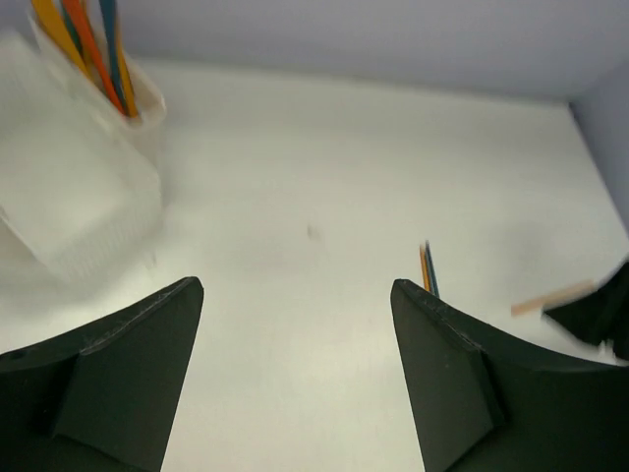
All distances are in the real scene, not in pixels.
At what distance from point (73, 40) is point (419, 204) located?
1.488 feet

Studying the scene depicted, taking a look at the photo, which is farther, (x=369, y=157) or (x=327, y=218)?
(x=369, y=157)

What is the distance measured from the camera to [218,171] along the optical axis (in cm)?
48.8

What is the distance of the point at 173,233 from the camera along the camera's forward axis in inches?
17.37

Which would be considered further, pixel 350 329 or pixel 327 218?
pixel 327 218

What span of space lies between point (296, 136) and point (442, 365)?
1.609ft

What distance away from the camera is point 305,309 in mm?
457

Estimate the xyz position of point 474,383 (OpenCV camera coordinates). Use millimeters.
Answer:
(33, 28, 76)

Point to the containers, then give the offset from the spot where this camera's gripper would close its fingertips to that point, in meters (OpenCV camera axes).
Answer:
(79, 197), offset (-0.251, -0.066, 0.272)

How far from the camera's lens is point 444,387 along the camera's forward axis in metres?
0.093

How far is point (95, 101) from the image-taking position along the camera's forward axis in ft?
1.077

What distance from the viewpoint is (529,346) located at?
0.082 meters

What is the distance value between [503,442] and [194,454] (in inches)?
14.82

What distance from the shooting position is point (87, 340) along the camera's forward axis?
8.4cm

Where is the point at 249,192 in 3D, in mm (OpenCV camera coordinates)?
(-79, -63, 491)

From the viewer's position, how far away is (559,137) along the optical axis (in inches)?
29.42

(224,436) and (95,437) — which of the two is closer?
(95,437)

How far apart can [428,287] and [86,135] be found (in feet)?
1.483
